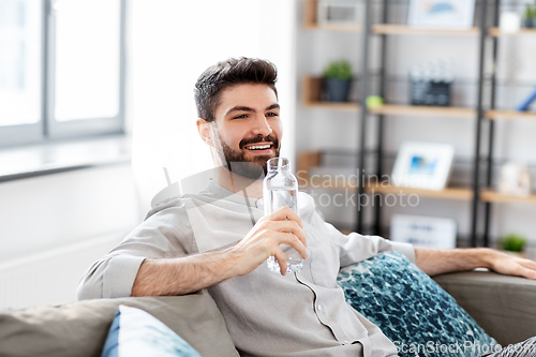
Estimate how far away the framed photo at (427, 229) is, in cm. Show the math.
Edges: (390, 228), (456, 234)
Physical size ≈ 37.8 cm
Size in pixels = √((456 − 390)² + (234 − 228)²) = 66 px
Focal length ≈ 640 px
Distance = focal length × physical size ÷ size in pixels = 640 × 37.8 ÷ 66 = 366.5 cm
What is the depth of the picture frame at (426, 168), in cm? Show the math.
Edges: (393, 165), (451, 165)
Physical size ≈ 32.8 cm
Size in pixels = 451 − 393 = 58 px
Distance = focal length × physical size ÷ size in pixels = 640 × 32.8 ÷ 58 = 361.9 cm
